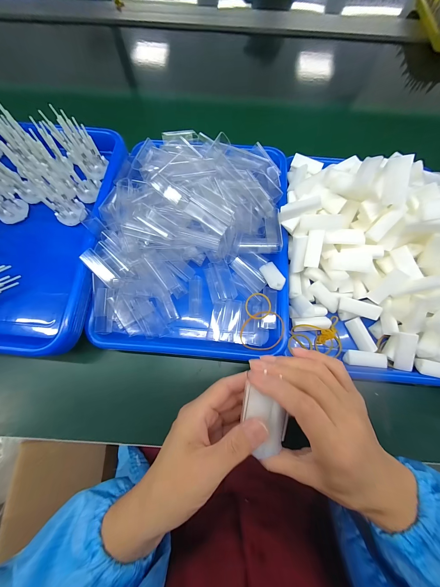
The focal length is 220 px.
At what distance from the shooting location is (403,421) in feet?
0.897

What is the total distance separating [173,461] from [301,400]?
0.368ft

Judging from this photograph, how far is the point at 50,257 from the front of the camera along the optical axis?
1.023 feet

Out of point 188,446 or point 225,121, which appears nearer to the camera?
point 188,446

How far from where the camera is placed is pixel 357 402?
0.198 m

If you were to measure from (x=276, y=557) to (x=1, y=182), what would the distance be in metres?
0.526

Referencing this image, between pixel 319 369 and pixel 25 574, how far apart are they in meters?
0.280

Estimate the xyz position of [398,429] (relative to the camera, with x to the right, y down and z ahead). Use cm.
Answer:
(21.8, 16.6, 27.1)

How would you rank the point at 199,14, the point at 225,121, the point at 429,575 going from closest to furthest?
the point at 429,575, the point at 199,14, the point at 225,121

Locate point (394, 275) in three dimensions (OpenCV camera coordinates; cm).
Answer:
(20.2, -2.0, 25.7)

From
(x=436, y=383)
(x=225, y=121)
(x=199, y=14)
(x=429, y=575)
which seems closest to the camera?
(x=429, y=575)

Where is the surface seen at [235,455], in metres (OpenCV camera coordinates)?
(0.012, 0.126, 0.173)

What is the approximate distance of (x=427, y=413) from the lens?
10.78 inches

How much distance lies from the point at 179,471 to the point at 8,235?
1.209 ft

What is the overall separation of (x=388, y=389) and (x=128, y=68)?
144.8 cm

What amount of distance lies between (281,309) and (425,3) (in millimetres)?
819

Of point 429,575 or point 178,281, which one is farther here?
point 178,281

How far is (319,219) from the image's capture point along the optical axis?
0.902 ft

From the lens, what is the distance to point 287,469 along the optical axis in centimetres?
19.4

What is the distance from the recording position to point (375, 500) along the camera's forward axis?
172 millimetres

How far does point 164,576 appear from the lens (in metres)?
0.174

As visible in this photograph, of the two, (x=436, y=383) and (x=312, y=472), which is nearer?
(x=312, y=472)

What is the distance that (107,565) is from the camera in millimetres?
168
